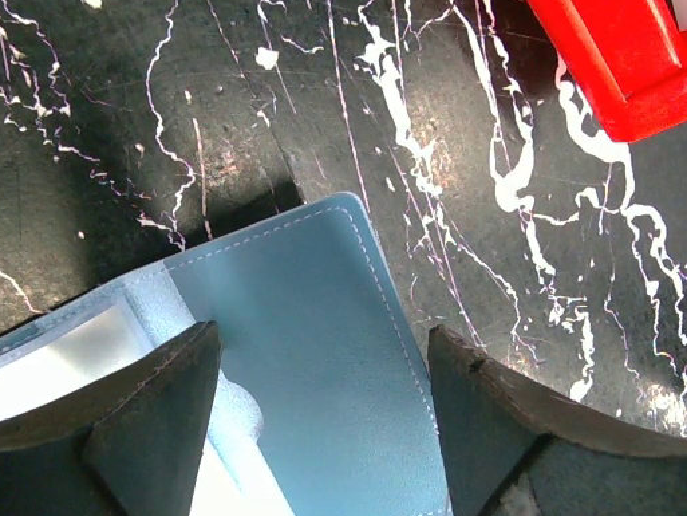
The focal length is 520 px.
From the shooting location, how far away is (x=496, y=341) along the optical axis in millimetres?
209

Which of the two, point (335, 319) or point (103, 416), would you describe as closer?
point (103, 416)

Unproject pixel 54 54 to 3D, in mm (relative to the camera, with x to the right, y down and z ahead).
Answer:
(-77, -54, 136)

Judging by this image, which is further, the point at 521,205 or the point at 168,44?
the point at 521,205

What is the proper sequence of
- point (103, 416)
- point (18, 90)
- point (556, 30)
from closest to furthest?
point (103, 416) < point (18, 90) < point (556, 30)

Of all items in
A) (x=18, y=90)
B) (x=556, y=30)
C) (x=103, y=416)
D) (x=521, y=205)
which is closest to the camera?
(x=103, y=416)

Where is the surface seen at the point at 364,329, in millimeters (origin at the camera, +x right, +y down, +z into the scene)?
(6, 21, 156)

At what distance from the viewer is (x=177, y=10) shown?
0.477 feet

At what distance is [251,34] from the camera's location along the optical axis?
0.154 meters

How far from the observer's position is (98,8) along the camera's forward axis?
0.138 metres

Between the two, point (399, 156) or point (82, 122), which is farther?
point (399, 156)

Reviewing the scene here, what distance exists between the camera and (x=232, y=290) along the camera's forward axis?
0.154m

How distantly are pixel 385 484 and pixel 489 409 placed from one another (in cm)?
8.6

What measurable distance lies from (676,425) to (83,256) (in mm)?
279

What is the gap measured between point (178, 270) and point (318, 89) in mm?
70

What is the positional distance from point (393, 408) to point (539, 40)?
139 mm

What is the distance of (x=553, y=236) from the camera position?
8.26 inches

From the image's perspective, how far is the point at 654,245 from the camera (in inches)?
9.11

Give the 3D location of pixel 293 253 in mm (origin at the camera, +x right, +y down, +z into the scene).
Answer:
(-14, -1, 149)

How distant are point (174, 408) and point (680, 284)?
0.234 meters

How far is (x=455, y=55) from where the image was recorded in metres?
0.179

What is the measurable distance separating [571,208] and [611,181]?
2.2 cm

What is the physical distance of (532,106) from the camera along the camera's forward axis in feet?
0.638
